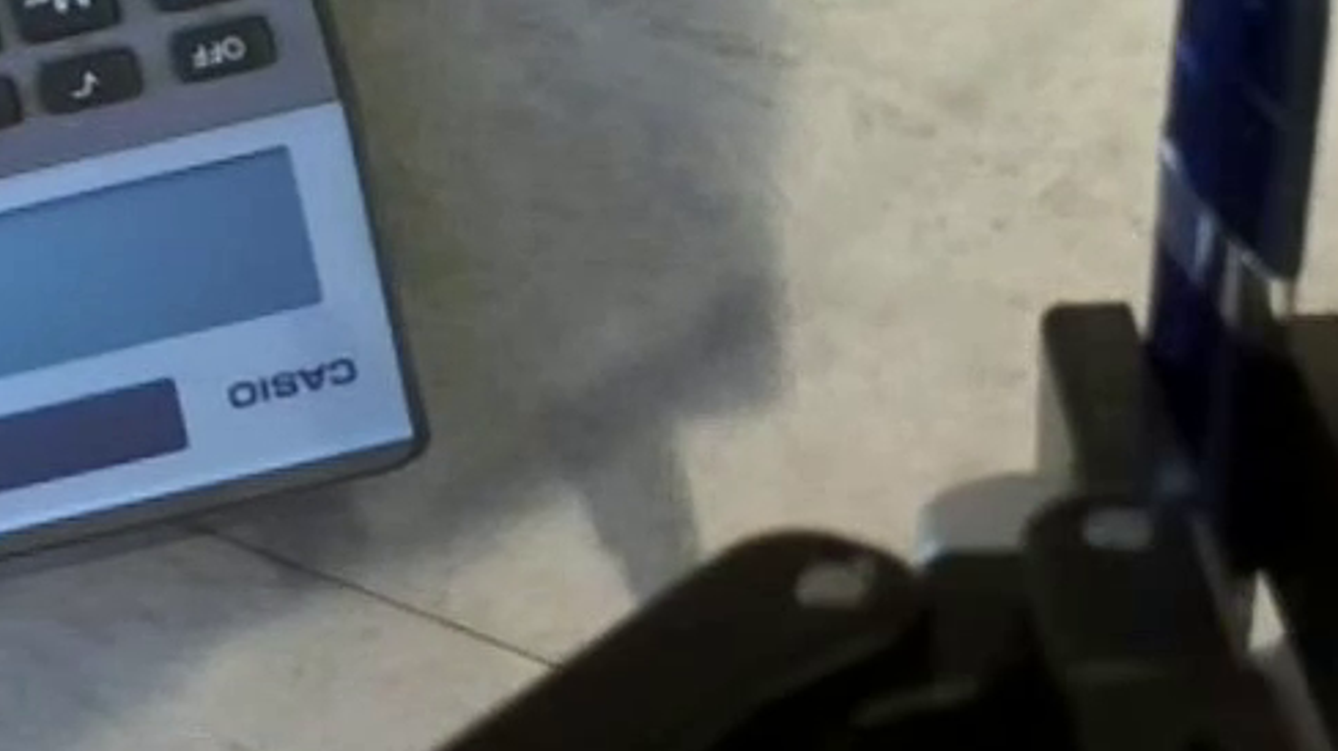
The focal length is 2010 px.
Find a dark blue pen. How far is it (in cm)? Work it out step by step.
Location: (1246, 61)
Edges: (1177, 24), (1324, 40)
Apparent size = √((1324 - 1177)² + (40 - 24)²) = 148 px
True size ≈ 1.1 cm
Depth = focal length × true size / apparent size = 2010 × 1.1 / 148 = 14.9 cm
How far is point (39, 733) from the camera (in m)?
0.314
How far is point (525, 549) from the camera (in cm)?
30.8
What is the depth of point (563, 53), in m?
0.291
